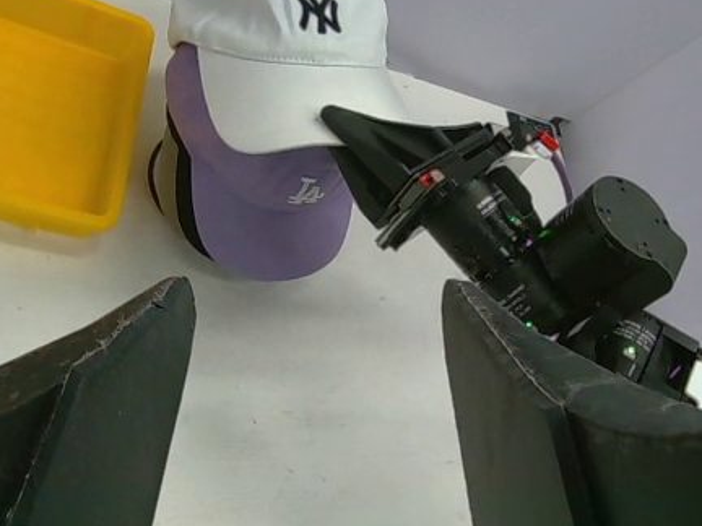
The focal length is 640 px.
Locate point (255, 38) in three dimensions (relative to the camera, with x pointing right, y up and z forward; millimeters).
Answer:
(-71, 168, 464)

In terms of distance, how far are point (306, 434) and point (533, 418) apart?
1.920 feet

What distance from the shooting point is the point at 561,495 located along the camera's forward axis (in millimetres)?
72

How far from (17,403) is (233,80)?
42.6cm

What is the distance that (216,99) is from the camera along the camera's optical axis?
1.562 feet

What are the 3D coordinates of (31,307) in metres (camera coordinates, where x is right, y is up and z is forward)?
(-0.277, -0.039, 0.548)

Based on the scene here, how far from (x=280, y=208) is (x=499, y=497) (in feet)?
1.541

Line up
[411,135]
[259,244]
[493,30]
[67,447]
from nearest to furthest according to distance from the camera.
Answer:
[67,447]
[411,135]
[259,244]
[493,30]

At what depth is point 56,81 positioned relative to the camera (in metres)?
0.629

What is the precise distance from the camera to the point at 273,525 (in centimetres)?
59.2

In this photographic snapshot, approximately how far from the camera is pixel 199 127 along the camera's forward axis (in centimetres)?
50.0

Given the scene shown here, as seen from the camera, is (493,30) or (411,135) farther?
(493,30)

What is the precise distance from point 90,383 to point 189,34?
1.505 feet

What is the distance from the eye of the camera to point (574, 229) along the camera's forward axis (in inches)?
14.42

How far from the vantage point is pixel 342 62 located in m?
0.473

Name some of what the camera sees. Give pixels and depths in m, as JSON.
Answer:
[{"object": "white cap", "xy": [278, 7], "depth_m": 0.456}, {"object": "lavender cap", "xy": [262, 208], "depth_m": 0.559}]

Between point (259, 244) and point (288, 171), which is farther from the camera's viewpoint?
point (259, 244)

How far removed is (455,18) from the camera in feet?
2.846
